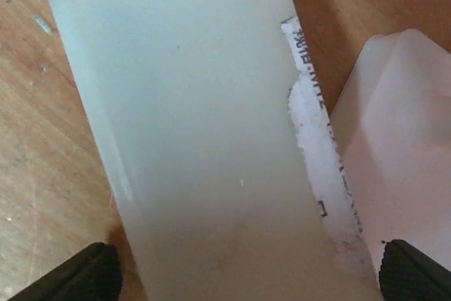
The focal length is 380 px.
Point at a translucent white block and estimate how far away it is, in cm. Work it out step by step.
Position in the image: (186, 74)
Endpoints: (116, 204), (299, 149)
Size in pixels = √((299 − 116)² + (204 − 149)²) = 191 px
True size ≈ 3.9 cm
Distance = focal length × true size ÷ size in pixels = 380 × 3.9 ÷ 191 = 7.8 cm
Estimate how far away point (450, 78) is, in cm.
10.5
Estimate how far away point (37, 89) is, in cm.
9.0
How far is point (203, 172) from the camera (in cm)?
7.7
